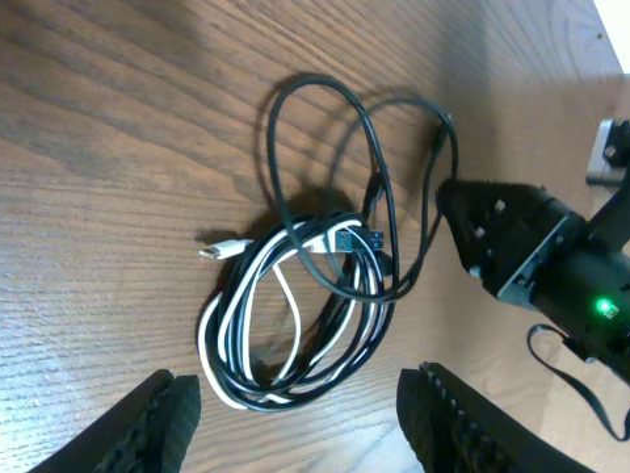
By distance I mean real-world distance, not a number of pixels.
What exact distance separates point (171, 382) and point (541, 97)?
22.57 inches

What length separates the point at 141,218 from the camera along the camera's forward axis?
0.18 m

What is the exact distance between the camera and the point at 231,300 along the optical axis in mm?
213

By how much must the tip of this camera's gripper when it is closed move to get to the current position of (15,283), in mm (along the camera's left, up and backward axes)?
(106, 17, -56)

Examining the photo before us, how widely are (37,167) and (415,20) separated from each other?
0.27 metres

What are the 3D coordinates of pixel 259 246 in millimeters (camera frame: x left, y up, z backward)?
(29, -5, -221)

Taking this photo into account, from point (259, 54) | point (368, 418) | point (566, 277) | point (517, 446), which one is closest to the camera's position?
point (517, 446)

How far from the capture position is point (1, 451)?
158 millimetres

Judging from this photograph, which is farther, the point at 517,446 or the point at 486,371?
the point at 486,371

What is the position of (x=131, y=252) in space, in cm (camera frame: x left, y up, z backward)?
(8.0, -0.7, -18.3)

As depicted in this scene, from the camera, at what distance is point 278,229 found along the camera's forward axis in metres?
0.23

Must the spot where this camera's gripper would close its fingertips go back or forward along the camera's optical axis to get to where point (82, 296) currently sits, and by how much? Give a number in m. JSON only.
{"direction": "forward", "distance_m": 0.075}

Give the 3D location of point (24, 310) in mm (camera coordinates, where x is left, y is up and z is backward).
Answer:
(110, -28, -155)

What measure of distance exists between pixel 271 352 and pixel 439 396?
0.19m

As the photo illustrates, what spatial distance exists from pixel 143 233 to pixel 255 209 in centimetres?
6.4

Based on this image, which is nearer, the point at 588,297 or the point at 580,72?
the point at 588,297

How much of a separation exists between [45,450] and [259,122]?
0.18m

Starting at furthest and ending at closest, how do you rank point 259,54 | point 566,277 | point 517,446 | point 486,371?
point 486,371
point 566,277
point 259,54
point 517,446

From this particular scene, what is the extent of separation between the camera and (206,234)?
21.0cm

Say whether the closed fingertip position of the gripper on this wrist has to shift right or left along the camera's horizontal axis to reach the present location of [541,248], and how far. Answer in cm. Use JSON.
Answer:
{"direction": "right", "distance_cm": 13.4}

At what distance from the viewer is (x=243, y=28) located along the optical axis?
0.671ft

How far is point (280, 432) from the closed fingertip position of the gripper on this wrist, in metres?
0.21

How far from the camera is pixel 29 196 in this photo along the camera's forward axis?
15.0 cm

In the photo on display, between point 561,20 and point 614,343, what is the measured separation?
47.3 cm

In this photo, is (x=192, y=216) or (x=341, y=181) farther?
(x=341, y=181)

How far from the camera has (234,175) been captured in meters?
0.22

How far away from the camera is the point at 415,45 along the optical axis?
1.028 ft
